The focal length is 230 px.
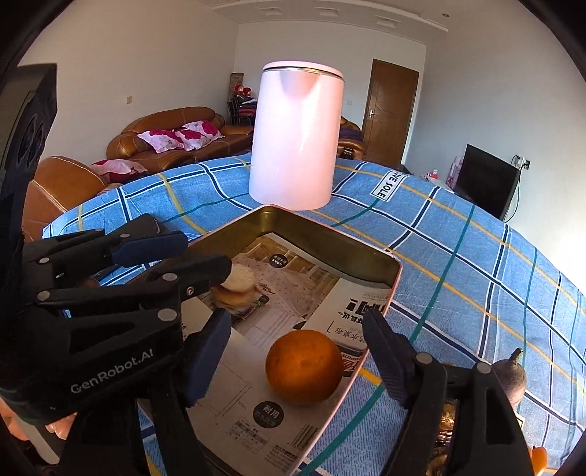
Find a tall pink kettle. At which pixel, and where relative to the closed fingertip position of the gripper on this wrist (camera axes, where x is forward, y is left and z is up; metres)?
[297,136], offset (0.142, -0.001, 0.191)

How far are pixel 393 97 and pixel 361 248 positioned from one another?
4433mm

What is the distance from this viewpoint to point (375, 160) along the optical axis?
3.935 metres

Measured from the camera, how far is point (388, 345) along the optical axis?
0.080 meters

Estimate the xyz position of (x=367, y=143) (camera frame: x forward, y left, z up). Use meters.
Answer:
(3.771, -1.357, 2.058)

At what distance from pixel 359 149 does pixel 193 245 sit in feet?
10.843

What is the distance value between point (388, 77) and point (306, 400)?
461.0 cm

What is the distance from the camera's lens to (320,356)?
0.376ft

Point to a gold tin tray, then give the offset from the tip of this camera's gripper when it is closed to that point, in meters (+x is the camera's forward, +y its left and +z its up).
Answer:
[330,234], offset (0.086, -0.032, 0.053)

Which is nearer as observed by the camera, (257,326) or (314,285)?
(257,326)

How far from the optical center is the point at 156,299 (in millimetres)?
74

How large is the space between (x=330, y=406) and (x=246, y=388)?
5.6 centimetres

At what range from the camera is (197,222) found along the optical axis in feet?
0.911

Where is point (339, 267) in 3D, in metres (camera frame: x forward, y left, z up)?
(0.226, -0.045, -0.016)

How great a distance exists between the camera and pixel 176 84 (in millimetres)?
2187

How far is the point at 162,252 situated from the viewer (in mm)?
136

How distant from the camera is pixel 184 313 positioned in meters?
0.165

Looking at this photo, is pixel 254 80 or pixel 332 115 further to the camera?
pixel 254 80

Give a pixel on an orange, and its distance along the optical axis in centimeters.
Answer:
(304,366), 11.0 centimeters

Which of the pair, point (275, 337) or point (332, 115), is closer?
point (275, 337)

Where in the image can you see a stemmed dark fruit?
(509, 377)
